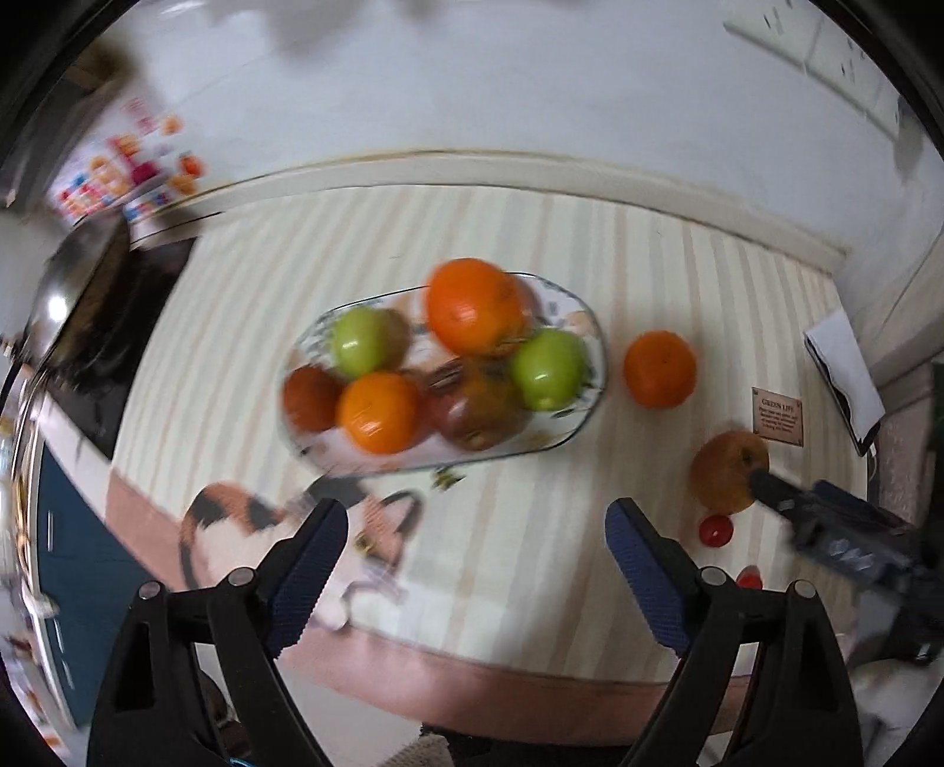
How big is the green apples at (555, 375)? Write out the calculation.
Physical size ~ 5.8 cm
Endpoints: (535, 331), (570, 406)
Size in the image = sqrt((570 - 535)**2 + (406 - 331)**2) = 83 px
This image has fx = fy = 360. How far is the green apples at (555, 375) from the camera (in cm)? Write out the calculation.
Depth = focal length * physical size / size in the image = 360 * 5.8 / 83 = 25.2 cm
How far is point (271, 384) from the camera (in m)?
0.325
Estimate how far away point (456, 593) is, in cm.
24.9
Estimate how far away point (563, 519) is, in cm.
25.8
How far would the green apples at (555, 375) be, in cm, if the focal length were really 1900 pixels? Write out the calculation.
Depth = focal length * physical size / size in the image = 1900 * 5.8 / 83 = 132.8 cm
